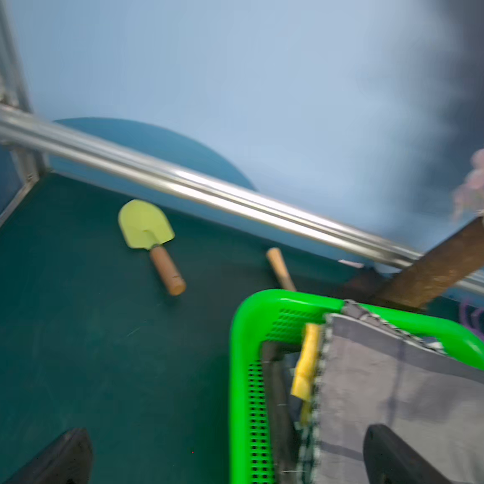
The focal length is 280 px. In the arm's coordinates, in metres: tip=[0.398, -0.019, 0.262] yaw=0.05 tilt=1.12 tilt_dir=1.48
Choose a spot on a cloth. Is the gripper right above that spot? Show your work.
Cloth: at (389, 379)
Where the gripper would land: (163, 456)
Error right in the image ≈ 0.223 m
Error up in the image ≈ 0.062 m
Image right, in the arm's axes = (cos(yaw), sin(yaw)) = (cos(0.05), sin(0.05)) = (0.999, 0.050)
Image up, in the arm's axes = (-sin(yaw), cos(yaw)) = (-0.050, 0.999)
Move = error right * image right + error up * image up = 0.223 * (0.999, 0.050) + 0.062 * (-0.050, 0.999) = (0.220, 0.073) m
New position = tip + move = (0.398, -0.019) + (0.220, 0.073) = (0.618, 0.054) m
Length of the move = sqrt(0.220^2 + 0.073^2) = 0.232 m
Lined up (within 0.02 m)? 0.232 >= 0.02, so no
